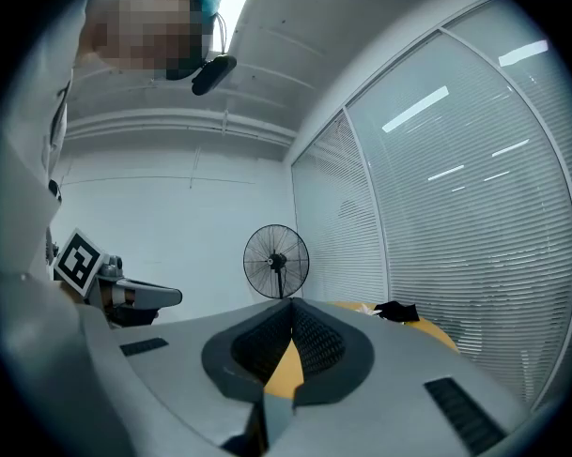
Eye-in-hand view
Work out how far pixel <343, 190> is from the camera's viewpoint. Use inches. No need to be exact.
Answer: about 44 in
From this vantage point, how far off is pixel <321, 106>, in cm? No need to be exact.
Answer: about 131 cm
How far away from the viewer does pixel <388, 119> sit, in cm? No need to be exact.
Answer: about 69 cm
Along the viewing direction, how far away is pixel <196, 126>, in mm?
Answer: about 1398 mm
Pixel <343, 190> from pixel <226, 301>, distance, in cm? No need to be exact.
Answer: about 175 cm
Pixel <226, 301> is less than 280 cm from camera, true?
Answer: yes
